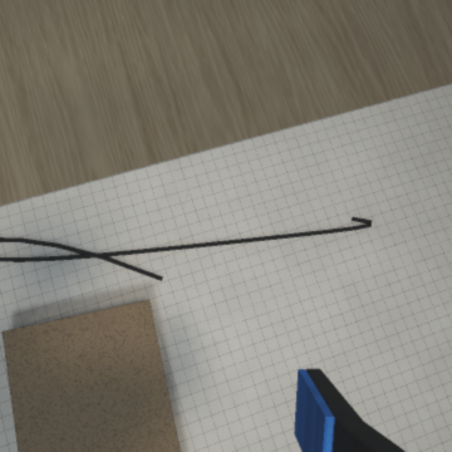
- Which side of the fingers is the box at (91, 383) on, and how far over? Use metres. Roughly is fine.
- left: 0.06 metres
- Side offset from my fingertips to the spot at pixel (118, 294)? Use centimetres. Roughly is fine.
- left: 4 centimetres
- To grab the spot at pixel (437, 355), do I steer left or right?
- right
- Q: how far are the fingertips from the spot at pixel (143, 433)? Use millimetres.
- about 248 millimetres
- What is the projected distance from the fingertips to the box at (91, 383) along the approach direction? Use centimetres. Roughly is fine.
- about 21 centimetres
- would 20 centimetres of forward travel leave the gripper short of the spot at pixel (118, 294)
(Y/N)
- Y
